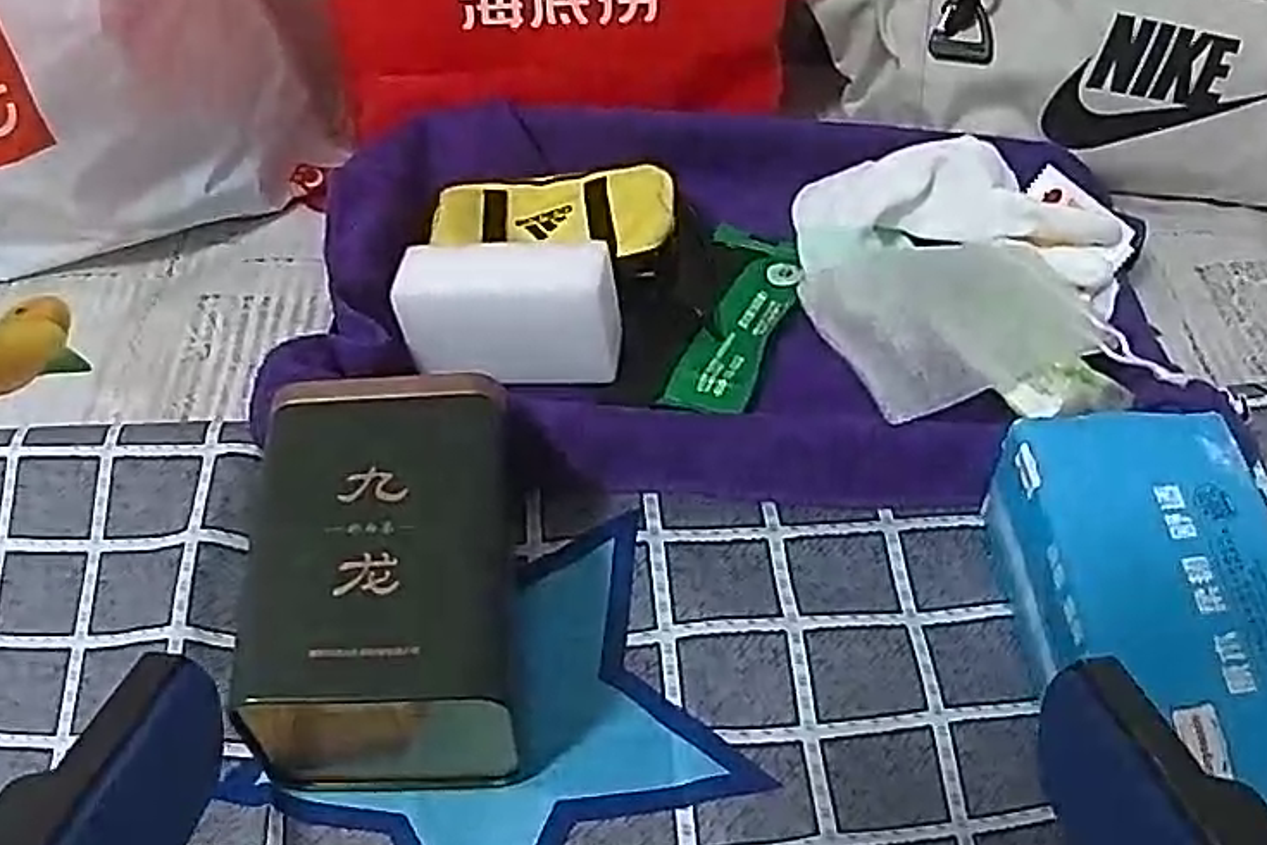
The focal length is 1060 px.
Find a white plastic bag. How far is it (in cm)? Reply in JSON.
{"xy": [40, 73], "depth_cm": 38.3}
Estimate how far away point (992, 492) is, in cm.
36.7
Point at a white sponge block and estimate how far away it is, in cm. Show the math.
Pixel: (528, 314)
Edge pixels: (397, 317), (618, 311)
Span in pixels = √((618 − 397)² + (317 − 311)²) = 221 px
Real span ≈ 8.4 cm
Distance = focal length × real span ÷ span in pixels = 1060 × 8.4 ÷ 221 = 40.3 cm
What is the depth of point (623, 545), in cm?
37.1
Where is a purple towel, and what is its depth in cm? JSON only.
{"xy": [816, 438], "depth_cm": 36.6}
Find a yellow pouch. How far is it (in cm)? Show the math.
Pixel: (614, 206)
Edge pixels: (433, 215), (676, 215)
Span in pixels = 676 − 433 = 243 px
Real span ≈ 10.7 cm
Distance = focal length × real span ÷ span in pixels = 1060 × 10.7 ÷ 243 = 46.7 cm
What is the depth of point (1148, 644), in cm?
27.6
